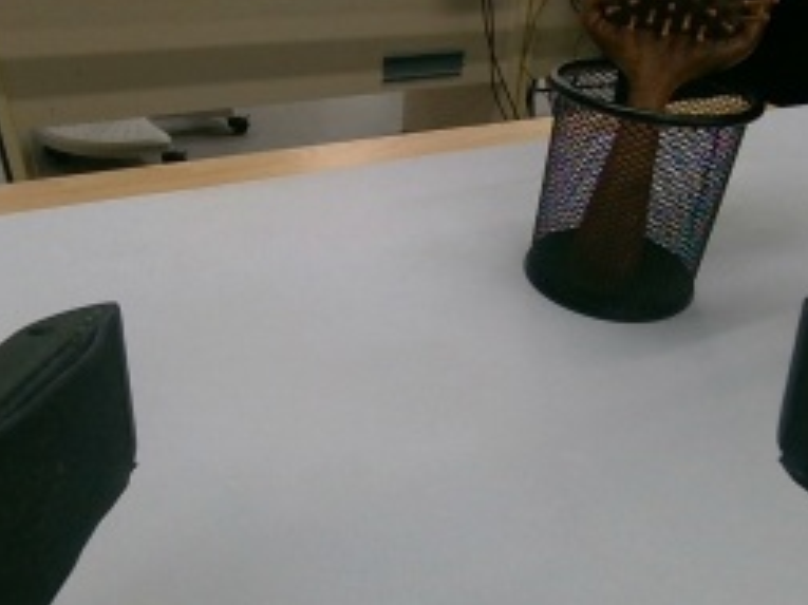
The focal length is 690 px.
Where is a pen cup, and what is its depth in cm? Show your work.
Location: (638, 163)
Edges: (544, 179), (716, 209)
Size in the image = sqrt((716 - 544)**2 + (209 - 179)**2) = 175 px
Real size ~ 7.4 cm
Distance from the camera = focal length * real size / size in the image = 690 * 7.4 / 175 = 29.2 cm
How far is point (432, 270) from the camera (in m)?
0.347
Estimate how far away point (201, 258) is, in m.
0.348
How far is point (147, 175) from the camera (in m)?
0.485
